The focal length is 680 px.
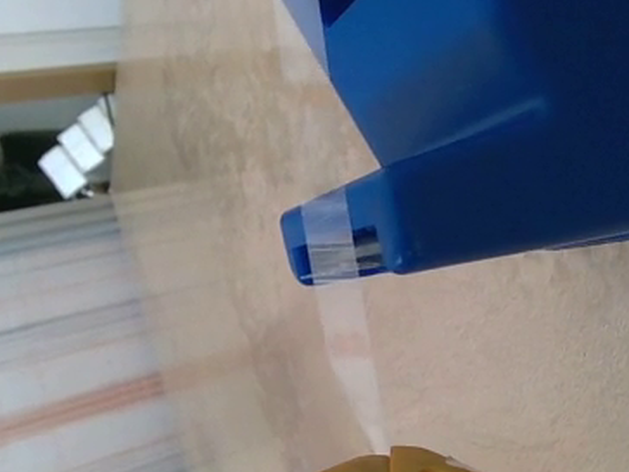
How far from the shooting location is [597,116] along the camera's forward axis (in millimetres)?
87

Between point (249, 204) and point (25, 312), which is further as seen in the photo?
point (25, 312)

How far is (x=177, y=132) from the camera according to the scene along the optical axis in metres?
0.50

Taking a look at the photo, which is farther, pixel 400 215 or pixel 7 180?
pixel 7 180

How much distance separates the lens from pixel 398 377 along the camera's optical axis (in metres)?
0.25

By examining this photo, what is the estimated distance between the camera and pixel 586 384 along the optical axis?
0.505ft

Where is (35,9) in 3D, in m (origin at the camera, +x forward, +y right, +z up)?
(0.669, -0.260, 0.213)

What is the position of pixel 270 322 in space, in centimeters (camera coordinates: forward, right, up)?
(38.5, -2.4, -4.8)

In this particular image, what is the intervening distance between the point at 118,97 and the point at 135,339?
1.198 ft

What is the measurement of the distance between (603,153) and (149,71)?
0.50m

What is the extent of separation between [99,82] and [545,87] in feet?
2.61

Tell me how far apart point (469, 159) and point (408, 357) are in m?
0.16

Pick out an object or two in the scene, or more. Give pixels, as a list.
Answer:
- tape strip (346, 338)

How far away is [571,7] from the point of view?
0.282 ft

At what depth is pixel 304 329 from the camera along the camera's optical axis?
33.4cm

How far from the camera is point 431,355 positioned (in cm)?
22.1

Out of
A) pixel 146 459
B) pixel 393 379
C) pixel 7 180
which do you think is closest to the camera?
pixel 393 379

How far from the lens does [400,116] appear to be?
0.11 metres
